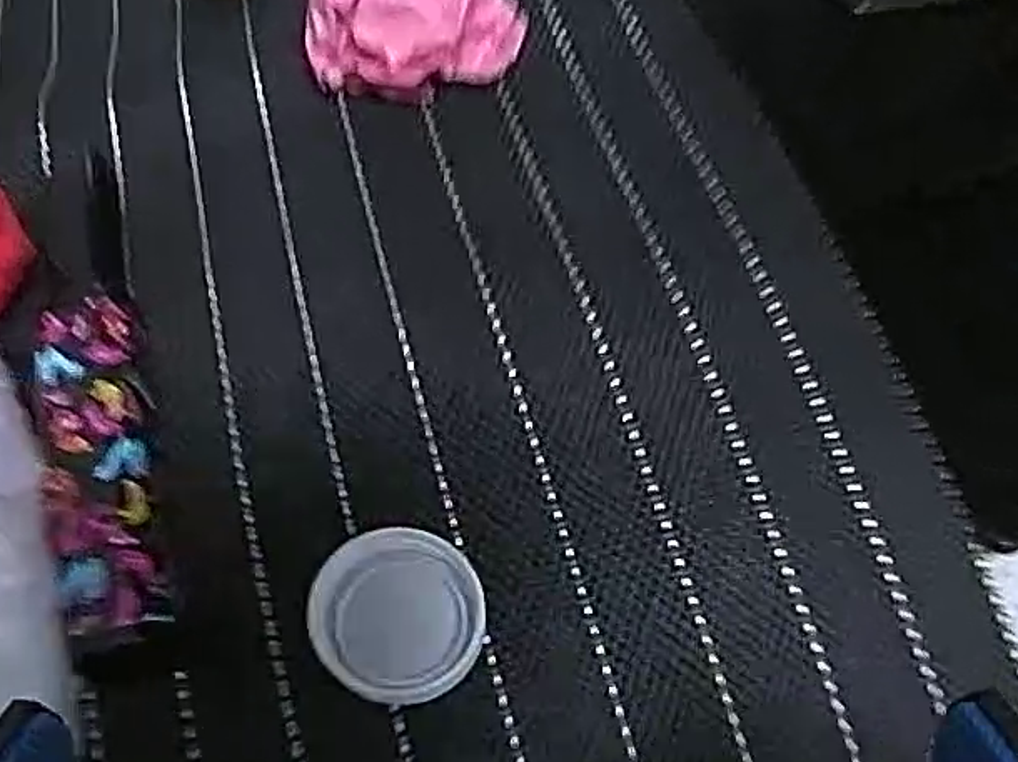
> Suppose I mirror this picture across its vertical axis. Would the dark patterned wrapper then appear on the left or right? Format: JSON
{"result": "right"}
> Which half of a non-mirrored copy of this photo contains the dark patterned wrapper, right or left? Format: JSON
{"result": "left"}
